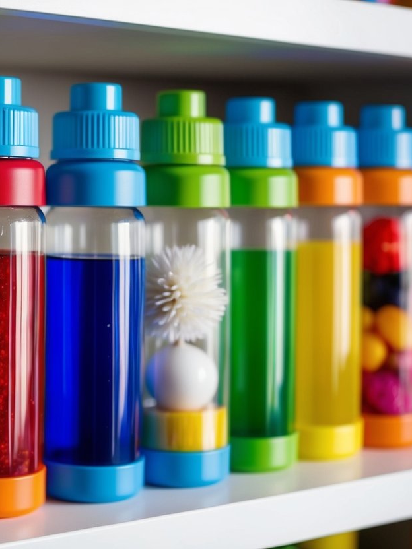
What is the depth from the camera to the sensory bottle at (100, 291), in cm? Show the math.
Edge pixels: (98, 82), (92, 502)
Actual size across the view ≈ 29.9 cm
Size in the image = √((98 - 92)² + (502 - 82)²) = 420 px
Focal length ≈ 900 px
Depth = focal length × actual size / size in the image = 900 × 29.9 / 420 = 64.1 cm
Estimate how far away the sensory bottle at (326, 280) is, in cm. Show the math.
Edge pixels: (326, 100), (332, 458)
Actual size across the view ≈ 30.5 cm
Size in the image = √((332 - 326)² + (458 - 100)²) = 358 px
Depth = focal length × actual size / size in the image = 900 × 30.5 / 358 = 76.7 cm
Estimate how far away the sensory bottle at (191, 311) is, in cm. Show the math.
Edge pixels: (184, 89), (189, 487)
Actual size across the view ≈ 29.8 cm
Size in the image = √((189 - 184)² + (487 - 89)²) = 398 px
Depth = focal length × actual size / size in the image = 900 × 29.8 / 398 = 67.4 cm
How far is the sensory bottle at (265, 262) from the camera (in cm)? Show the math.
Edge pixels: (260, 97), (265, 471)
Actual size across the view ≈ 30.2 cm
Size in the image = √((265 - 260)² + (471 - 97)²) = 374 px
Depth = focal length × actual size / size in the image = 900 × 30.2 / 374 = 72.7 cm
